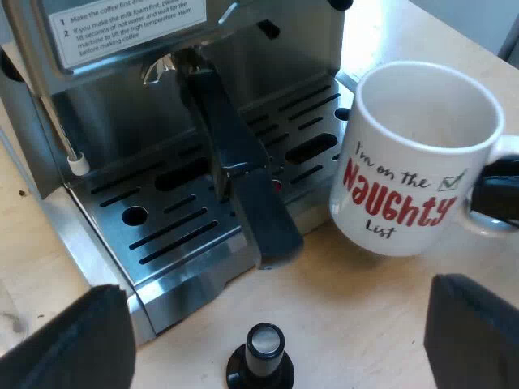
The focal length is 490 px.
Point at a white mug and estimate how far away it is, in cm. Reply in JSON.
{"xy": [413, 162], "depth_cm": 28.0}
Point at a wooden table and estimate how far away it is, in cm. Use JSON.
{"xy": [381, 308], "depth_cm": 40.7}
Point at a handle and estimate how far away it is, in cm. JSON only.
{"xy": [496, 194], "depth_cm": 29.7}
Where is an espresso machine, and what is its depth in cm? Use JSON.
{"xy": [105, 121], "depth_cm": 36.1}
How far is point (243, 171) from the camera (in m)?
0.227
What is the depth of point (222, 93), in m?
0.257
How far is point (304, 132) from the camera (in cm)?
45.2
